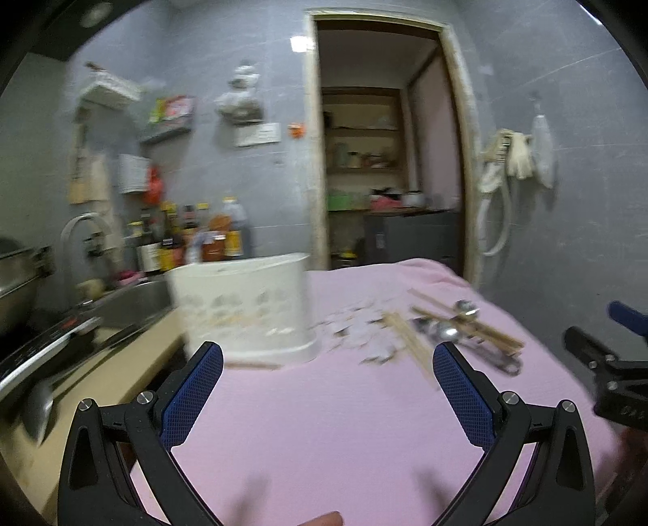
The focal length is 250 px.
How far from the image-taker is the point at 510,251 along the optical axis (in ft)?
2.849

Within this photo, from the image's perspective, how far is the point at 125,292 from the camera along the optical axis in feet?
2.067

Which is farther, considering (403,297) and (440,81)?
(440,81)

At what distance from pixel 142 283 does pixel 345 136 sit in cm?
208.3

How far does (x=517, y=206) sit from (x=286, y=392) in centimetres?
107.6

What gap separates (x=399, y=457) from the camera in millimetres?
148

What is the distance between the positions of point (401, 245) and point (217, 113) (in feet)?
3.773

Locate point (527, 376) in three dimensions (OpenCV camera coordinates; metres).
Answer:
(0.236, 0.121, 0.198)

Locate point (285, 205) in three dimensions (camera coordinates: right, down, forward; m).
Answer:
(-0.158, -0.265, 0.940)

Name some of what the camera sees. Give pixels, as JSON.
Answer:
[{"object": "pot", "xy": [16, 279]}]

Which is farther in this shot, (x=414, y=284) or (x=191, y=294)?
(x=414, y=284)

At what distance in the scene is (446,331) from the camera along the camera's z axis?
1.021 ft

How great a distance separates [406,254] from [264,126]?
984mm

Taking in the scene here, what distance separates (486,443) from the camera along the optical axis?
0.172 feet

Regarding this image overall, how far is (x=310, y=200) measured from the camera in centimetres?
93.9

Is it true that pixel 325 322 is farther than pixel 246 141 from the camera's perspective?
No

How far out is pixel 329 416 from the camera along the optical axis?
0.202 m

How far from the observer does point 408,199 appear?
1610 mm
